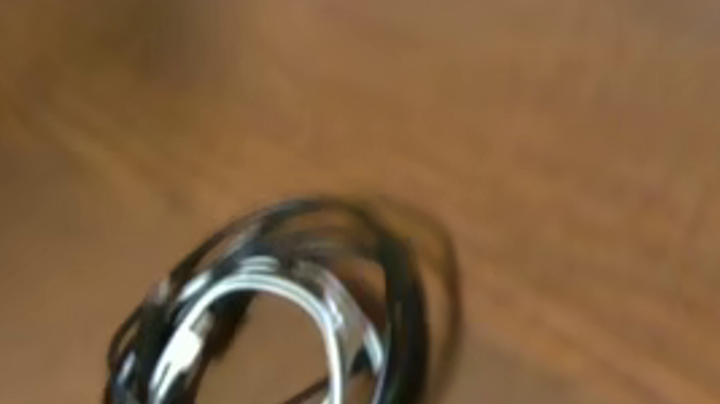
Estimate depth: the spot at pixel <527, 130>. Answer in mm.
436
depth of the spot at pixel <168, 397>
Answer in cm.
41.5
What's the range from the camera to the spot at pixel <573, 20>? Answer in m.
0.459
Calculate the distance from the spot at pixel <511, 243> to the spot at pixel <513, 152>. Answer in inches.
2.0
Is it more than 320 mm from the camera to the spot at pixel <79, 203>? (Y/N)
Y
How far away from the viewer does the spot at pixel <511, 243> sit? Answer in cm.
40.9
